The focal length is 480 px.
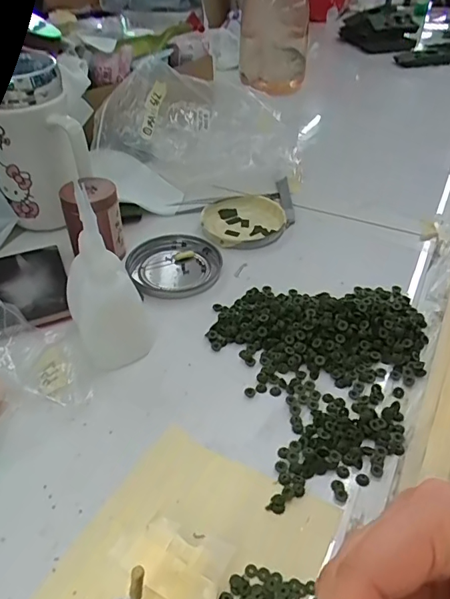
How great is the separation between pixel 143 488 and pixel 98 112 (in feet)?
1.282

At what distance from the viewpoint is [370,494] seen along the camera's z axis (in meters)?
0.260

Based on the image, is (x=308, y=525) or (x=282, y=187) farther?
(x=282, y=187)

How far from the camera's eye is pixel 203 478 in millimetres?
267

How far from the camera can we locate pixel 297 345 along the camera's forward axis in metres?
0.331

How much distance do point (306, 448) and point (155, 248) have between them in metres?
0.231

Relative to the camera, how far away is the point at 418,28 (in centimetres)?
96.7

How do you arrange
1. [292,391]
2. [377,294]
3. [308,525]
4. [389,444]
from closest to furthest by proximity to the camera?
[308,525], [389,444], [292,391], [377,294]

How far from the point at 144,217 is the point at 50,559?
1.040 ft

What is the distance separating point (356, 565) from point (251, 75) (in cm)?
74.3

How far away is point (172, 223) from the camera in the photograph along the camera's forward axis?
475 millimetres

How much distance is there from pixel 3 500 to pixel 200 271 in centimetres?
22.6

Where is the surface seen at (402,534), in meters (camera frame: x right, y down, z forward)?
(0.059, 0.079, 0.161)

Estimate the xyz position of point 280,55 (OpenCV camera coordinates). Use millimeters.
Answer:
(91, -400, 790)

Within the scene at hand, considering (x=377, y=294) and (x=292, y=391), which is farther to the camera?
(x=377, y=294)

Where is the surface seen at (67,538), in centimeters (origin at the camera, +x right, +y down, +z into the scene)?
(-7.9, 12.1, 24.3)

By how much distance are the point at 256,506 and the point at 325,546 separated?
0.127 feet

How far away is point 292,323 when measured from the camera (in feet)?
1.119

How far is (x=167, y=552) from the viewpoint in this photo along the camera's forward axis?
206mm

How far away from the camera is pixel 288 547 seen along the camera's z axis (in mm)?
240

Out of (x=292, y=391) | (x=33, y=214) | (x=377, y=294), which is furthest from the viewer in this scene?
(x=33, y=214)

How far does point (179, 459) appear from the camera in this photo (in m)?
0.276

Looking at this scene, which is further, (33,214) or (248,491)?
(33,214)
